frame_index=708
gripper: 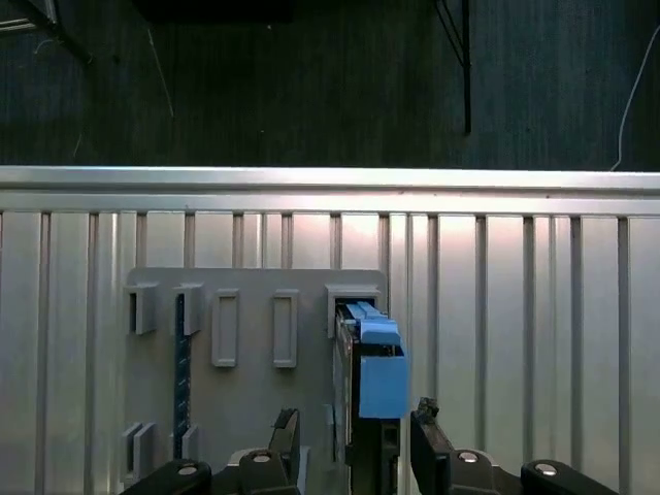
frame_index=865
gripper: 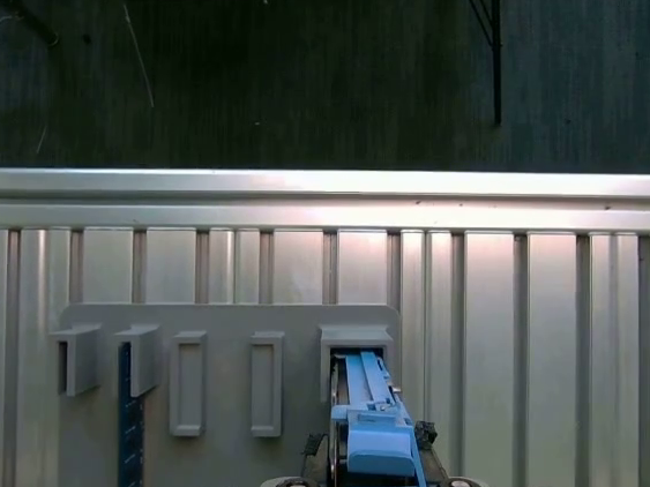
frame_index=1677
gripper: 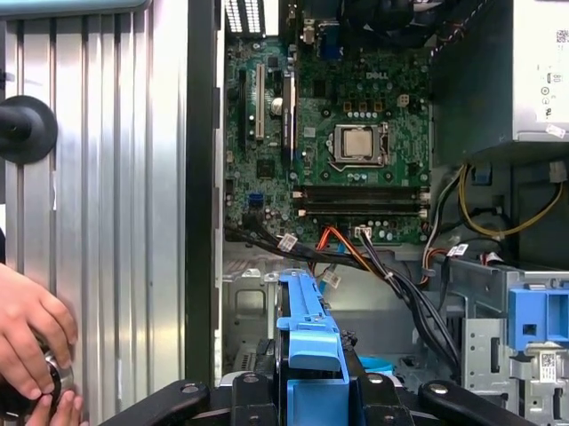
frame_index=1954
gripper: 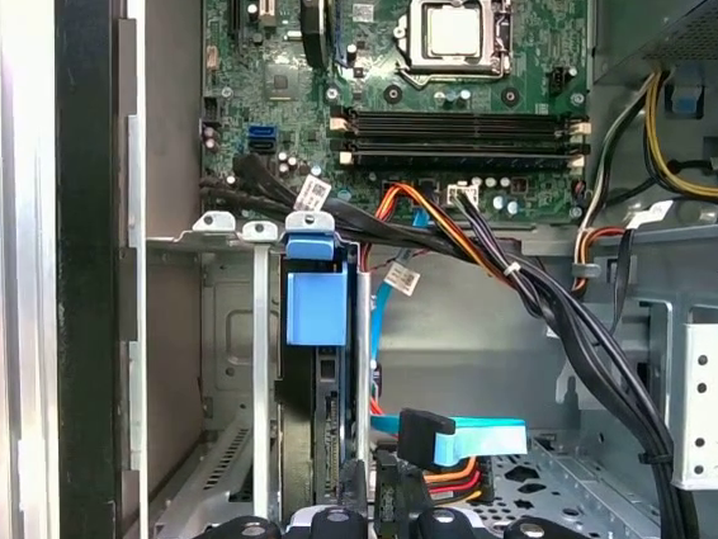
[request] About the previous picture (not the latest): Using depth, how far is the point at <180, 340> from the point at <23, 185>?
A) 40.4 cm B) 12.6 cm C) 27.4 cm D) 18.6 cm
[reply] C
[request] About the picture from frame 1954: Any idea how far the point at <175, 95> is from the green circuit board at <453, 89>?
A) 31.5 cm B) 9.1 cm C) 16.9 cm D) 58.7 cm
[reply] C
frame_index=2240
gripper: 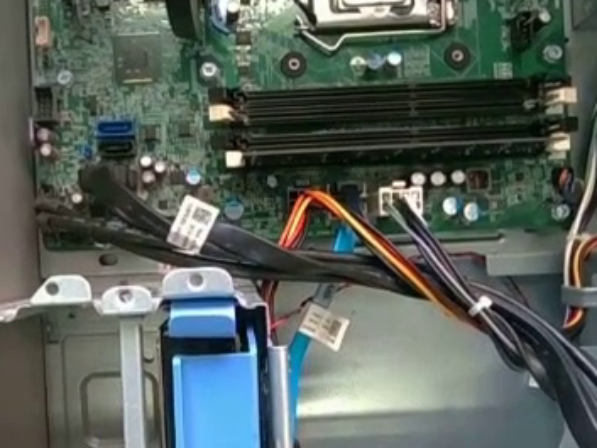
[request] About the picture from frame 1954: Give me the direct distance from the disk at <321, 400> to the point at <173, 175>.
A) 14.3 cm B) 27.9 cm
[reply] A
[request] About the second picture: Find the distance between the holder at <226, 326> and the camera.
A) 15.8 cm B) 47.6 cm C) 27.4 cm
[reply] C
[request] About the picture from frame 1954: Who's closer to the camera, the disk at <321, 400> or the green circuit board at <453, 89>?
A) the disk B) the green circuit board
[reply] A
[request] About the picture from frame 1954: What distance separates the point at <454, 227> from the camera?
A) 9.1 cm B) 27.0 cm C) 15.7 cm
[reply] B
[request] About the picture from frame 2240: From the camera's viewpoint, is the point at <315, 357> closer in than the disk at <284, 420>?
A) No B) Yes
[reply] A
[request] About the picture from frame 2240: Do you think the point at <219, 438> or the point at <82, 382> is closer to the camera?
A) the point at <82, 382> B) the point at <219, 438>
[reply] B
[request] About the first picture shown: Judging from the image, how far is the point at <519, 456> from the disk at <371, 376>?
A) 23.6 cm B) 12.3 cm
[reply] A
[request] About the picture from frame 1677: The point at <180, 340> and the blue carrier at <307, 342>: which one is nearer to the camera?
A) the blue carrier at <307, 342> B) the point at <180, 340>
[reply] A
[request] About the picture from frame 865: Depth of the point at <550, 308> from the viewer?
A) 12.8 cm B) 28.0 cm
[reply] B
